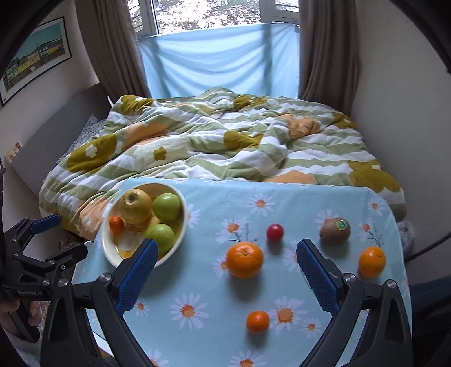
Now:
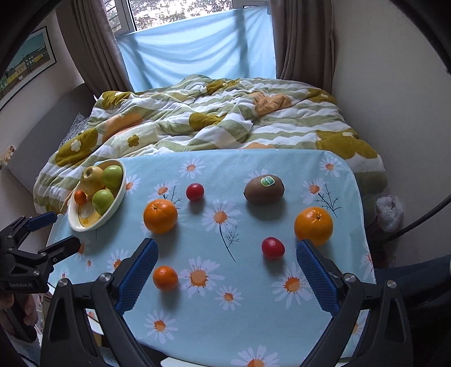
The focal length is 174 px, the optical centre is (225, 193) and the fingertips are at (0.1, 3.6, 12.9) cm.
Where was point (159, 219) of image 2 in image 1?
[251, 266]
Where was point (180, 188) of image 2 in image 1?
[253, 226]
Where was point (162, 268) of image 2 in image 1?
[256, 314]
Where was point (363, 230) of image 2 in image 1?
[403, 262]
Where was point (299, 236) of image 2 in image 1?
[364, 272]
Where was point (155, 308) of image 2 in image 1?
[240, 349]
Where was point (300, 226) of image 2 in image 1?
[365, 264]
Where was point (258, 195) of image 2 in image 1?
[333, 237]
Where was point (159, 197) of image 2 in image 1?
[231, 236]
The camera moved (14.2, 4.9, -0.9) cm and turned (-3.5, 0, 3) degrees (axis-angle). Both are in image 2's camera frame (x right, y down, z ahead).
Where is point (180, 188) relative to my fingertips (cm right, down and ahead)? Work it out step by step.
Same point in image 1: (253, 226)
Lens distortion: small
Corrected for the turn = (253, 226) rotated by (3.5, 0, -3) degrees = (254, 214)
Shift in x = 254 - 180 = 74 px
Pixels from centre = 254 - 225 = 29 px
Depth = (focal length * move right - pixels from centre * move ahead) / shift = (174 * 14.2 - 29 * (-0.9)) / 74 = (2470.8 - (-26.1)) / 74 = 2496.9 / 74 = 33.7 cm
Right of the camera ≈ -9.1 cm
Down from the camera ≈ -1.0 cm
From the fingertips = (right, down, depth) - fingertips = (-9.1, -1.0, 33.7) - (0.1, 3.6, 12.9) = (-9.2, -4.6, 20.8) cm
If I closed now, would that point be between the fingertips? no
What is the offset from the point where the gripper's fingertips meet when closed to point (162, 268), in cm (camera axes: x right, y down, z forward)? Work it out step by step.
Same point in image 1: (256, 314)
Lens distortion: too large to triangulate
Estimated depth ≈ 21.4 cm
Right of the camera ≈ -8.9 cm
Down from the camera ≈ 10.6 cm
From the fingertips = (right, down, depth) - fingertips = (-8.9, 10.6, 21.4) - (0.1, 3.6, 12.9) = (-9.0, 7.0, 8.5) cm
If I closed now, would that point be between the fingertips? no
